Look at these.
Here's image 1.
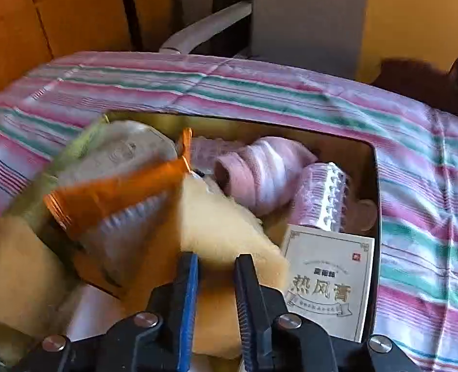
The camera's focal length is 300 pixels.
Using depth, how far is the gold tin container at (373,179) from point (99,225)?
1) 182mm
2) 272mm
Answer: 1
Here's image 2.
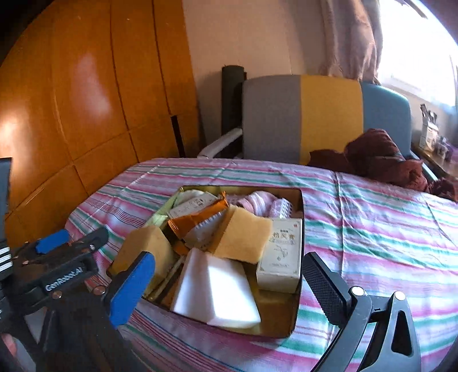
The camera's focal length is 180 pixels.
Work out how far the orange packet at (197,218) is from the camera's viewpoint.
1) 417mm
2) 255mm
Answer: 2
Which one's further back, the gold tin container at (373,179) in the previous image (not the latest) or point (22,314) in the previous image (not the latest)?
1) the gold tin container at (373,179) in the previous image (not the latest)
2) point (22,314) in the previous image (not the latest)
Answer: 1
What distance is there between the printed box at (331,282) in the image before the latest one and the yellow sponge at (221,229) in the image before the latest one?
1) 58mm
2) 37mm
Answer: 1
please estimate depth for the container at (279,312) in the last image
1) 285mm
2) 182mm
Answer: 2
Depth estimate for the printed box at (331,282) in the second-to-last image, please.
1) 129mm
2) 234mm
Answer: 1
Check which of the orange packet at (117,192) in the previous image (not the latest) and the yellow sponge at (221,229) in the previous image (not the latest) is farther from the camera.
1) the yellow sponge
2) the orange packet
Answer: 2
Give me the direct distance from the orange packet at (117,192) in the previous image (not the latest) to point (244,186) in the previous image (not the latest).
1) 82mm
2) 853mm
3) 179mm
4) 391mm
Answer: 1
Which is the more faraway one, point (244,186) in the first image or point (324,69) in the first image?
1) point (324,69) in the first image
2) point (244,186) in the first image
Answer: 1
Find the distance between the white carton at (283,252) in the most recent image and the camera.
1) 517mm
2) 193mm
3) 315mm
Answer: 2
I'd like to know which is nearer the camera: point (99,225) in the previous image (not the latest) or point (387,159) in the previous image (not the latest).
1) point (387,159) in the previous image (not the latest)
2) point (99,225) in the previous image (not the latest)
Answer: 2
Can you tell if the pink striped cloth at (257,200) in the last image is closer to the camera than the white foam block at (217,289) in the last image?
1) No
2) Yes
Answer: 1
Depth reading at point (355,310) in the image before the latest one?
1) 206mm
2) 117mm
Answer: 2
